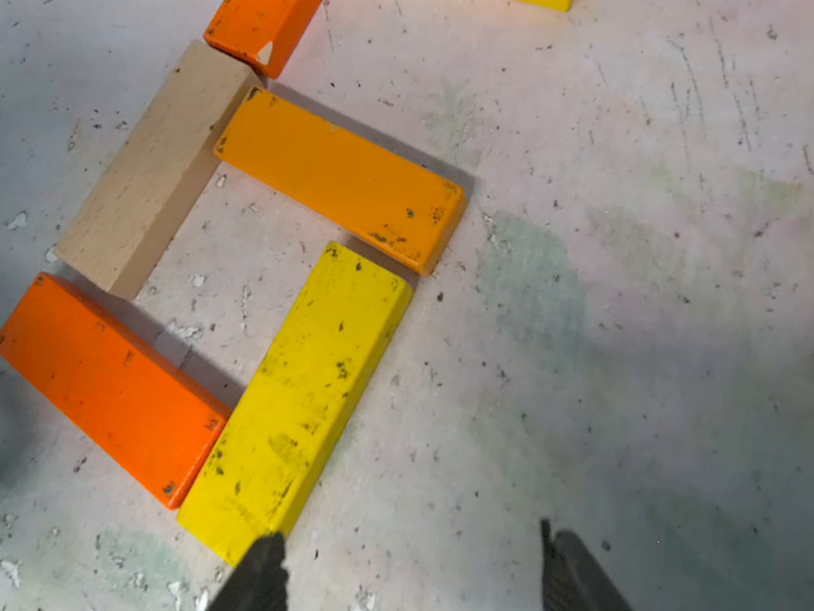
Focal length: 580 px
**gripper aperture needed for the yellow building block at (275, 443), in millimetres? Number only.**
32

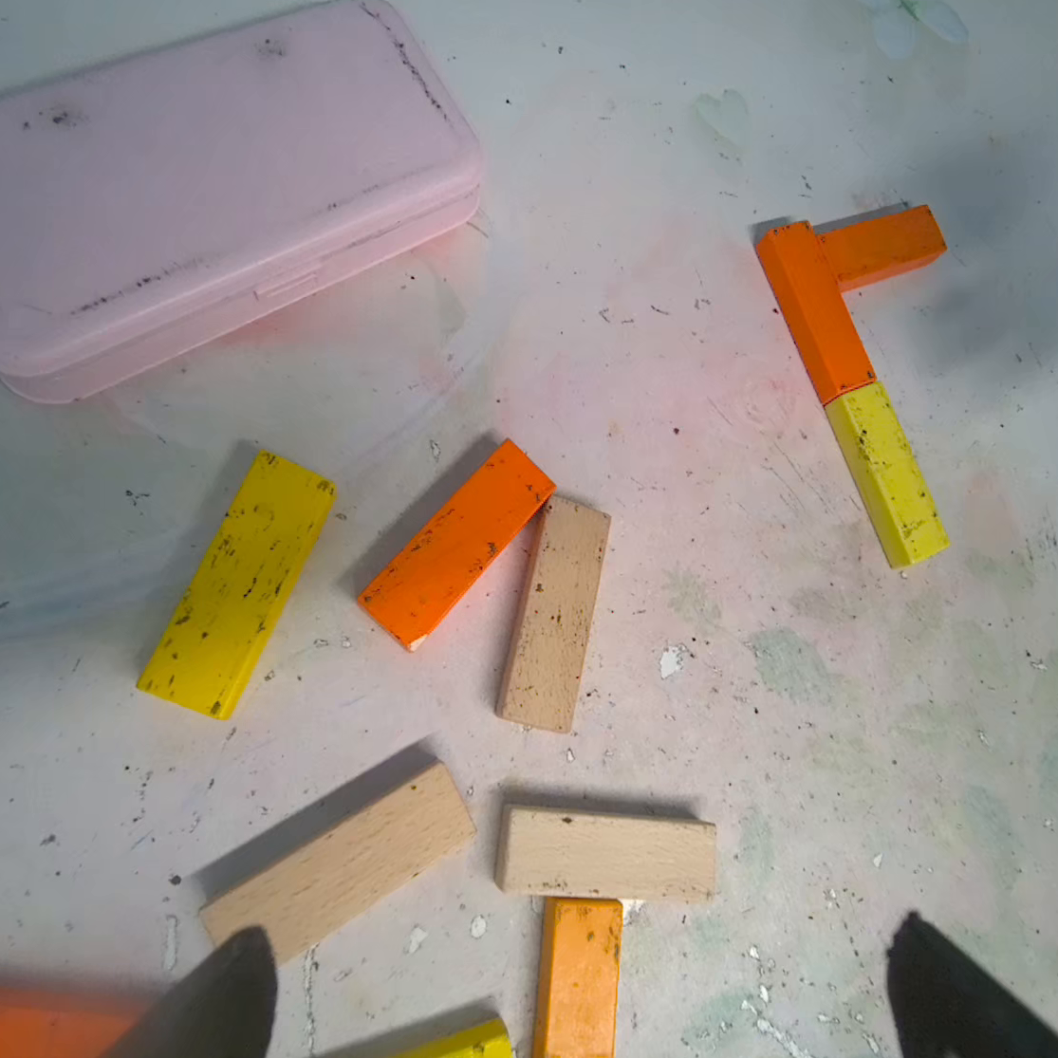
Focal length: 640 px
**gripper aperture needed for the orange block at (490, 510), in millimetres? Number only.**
28

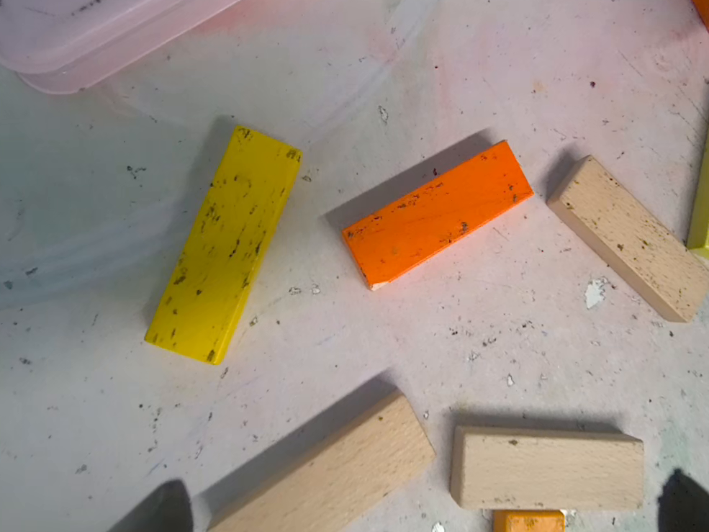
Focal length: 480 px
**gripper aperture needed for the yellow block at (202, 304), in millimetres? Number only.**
30

